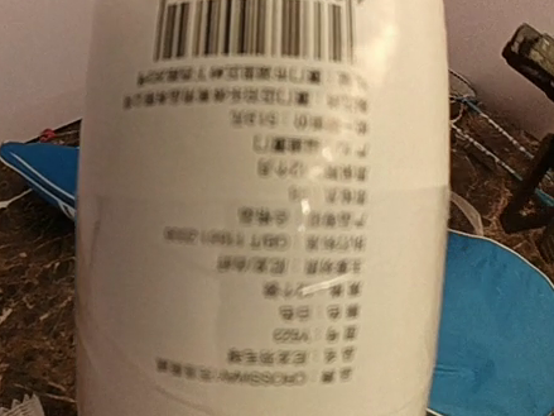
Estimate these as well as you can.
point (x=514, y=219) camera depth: 28.5 cm
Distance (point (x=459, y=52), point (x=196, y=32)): 88.9 cm
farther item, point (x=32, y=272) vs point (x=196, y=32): point (x=32, y=272)
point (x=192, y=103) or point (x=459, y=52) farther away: point (x=459, y=52)
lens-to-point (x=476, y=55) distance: 76.9 cm
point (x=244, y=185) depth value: 4.7 cm
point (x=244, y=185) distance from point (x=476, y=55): 88.0 cm
